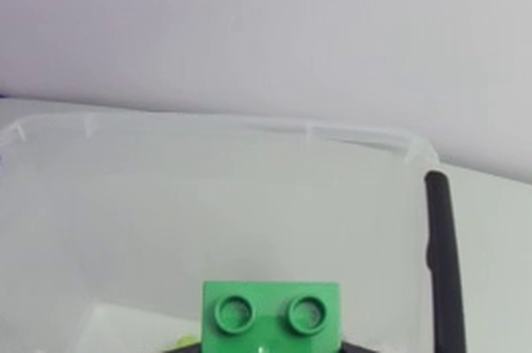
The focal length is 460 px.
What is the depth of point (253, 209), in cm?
28.6
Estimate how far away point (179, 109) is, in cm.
60.4
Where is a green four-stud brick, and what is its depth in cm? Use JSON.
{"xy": [270, 347], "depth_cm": 9.7}
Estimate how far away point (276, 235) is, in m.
0.296
